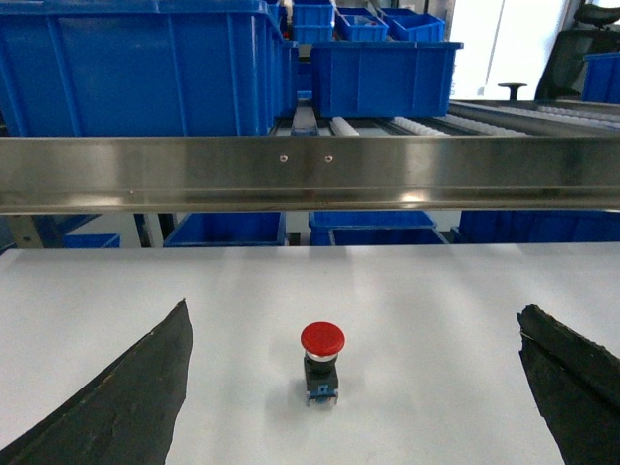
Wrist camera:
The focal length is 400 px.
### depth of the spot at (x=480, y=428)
~348 millimetres

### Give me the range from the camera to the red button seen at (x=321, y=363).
~343 millimetres

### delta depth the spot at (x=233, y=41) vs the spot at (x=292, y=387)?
~79 millimetres

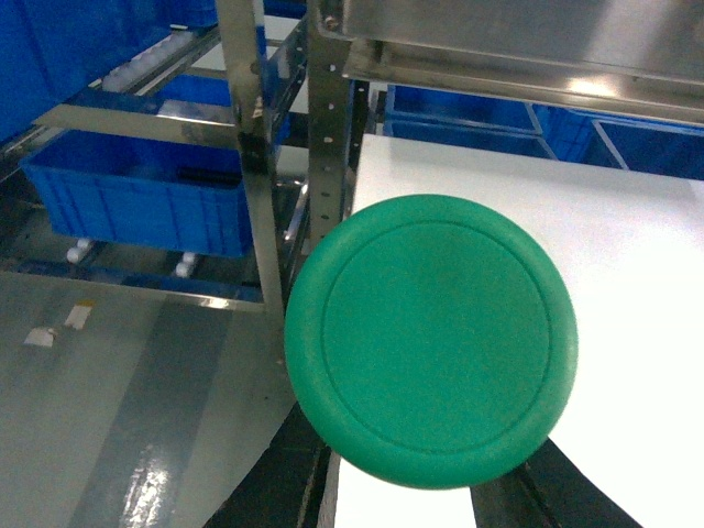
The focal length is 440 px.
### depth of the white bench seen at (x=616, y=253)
~379 millimetres

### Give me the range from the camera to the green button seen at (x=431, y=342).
~63 millimetres

